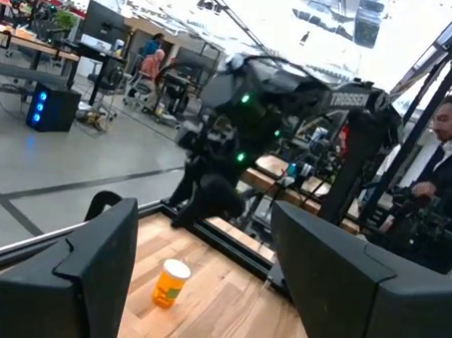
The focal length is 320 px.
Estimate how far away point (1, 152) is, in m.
2.766
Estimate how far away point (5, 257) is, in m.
0.466
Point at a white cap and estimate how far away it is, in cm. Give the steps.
Location: (176, 268)
Edge pixels: (164, 262), (189, 275)
Apparent size = √((189 − 164)² + (275 − 262)²) = 28 px
Real size ≈ 4.6 cm
Depth = focal length × real size ÷ apparent size = 320 × 4.6 ÷ 28 = 52.6 cm
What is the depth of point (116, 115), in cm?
509.2
